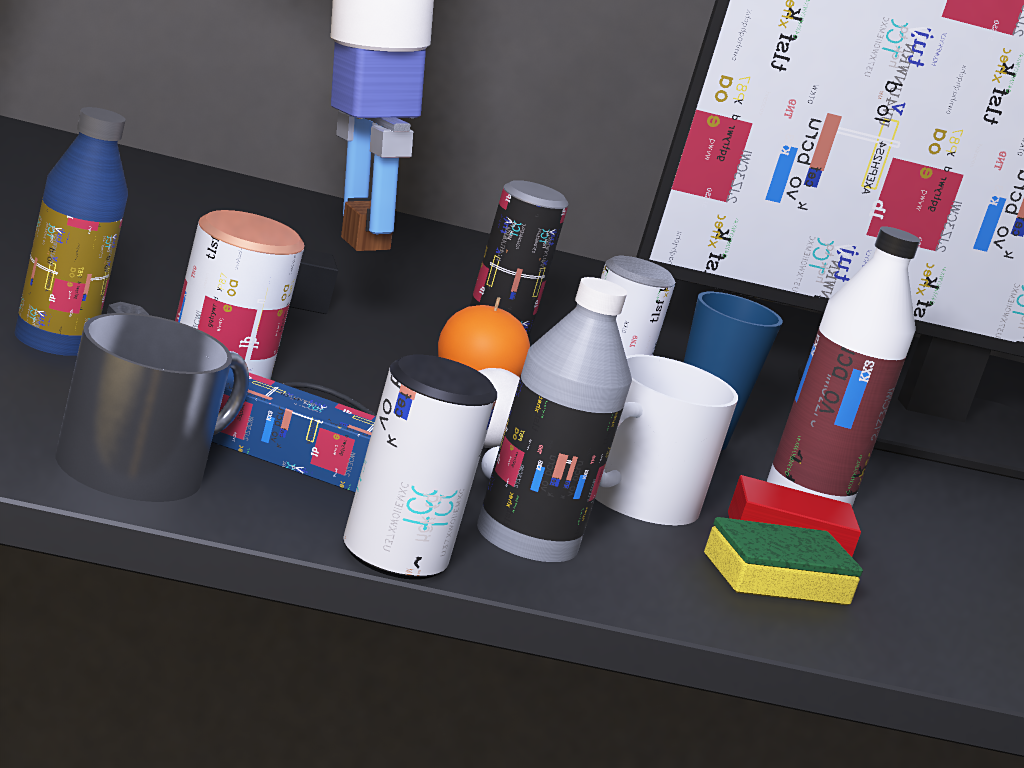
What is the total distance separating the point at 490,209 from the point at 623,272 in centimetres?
50.6

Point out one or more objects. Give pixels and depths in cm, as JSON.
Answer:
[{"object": "mug", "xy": [666, 441], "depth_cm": 147.0}]

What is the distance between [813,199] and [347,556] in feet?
2.066

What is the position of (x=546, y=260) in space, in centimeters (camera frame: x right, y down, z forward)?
(2.7, -9.7, 170.7)

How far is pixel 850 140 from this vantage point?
1.754 m

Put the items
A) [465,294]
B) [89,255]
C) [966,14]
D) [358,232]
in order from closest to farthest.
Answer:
[89,255], [358,232], [966,14], [465,294]

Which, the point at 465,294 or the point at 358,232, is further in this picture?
the point at 465,294

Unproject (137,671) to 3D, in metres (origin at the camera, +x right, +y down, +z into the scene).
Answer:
(-0.378, 0.290, 2.191)

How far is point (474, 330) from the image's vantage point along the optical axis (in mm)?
1603

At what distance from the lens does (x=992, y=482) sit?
5.829 feet

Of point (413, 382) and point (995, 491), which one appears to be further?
point (995, 491)

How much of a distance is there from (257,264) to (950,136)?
62.0 centimetres

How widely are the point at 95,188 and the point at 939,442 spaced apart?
74.9 cm

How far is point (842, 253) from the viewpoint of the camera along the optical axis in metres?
1.790

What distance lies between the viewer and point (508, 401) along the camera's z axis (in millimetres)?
1505

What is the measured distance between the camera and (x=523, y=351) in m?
1.616

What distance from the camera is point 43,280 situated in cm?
146.2

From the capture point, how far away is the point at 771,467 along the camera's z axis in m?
1.628
